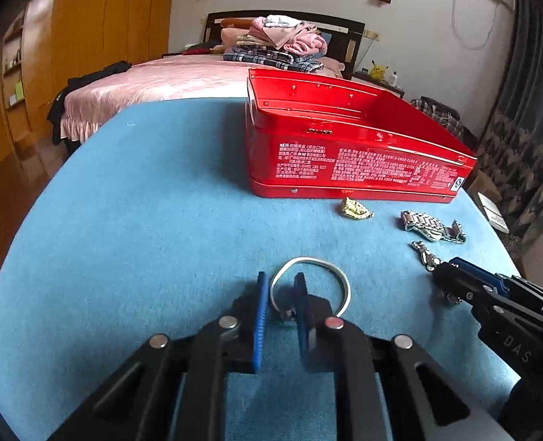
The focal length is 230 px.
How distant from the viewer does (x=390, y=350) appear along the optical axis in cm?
5.9

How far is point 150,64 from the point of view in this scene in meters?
1.305

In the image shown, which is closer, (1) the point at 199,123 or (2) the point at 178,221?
(2) the point at 178,221

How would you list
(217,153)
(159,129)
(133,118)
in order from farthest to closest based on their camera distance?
(133,118) → (159,129) → (217,153)

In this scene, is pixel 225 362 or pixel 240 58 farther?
pixel 240 58

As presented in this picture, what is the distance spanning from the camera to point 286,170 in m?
0.161

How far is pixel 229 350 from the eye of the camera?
65mm

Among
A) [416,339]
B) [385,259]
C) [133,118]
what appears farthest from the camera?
[133,118]

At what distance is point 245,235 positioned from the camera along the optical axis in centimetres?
14.9

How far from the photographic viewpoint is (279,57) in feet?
3.552

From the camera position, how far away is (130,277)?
0.115 m

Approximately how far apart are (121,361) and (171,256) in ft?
0.235

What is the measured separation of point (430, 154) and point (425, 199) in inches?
2.35

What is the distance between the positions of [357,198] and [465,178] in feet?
0.483

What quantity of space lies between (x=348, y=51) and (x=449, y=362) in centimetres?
245.9

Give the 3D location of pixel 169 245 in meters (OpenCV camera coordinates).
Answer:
(-0.066, 0.016, 0.136)

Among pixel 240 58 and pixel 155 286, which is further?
pixel 240 58

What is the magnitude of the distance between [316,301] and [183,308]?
70mm

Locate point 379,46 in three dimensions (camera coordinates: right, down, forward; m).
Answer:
(1.023, -1.717, 1.543)

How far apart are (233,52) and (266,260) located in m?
1.569

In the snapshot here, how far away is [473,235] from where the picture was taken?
17.8 cm

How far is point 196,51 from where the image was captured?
1.767 m

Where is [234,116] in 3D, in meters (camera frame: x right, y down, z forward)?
(-0.054, -0.151, 0.302)
